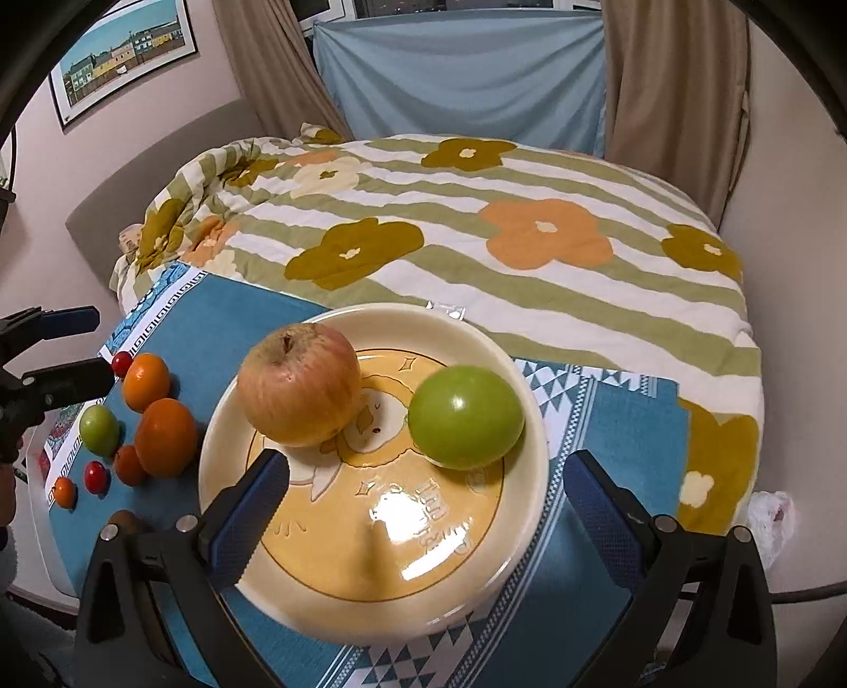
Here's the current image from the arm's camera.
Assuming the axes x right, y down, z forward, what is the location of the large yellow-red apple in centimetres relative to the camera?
(-5.9, 1.0, 14.6)
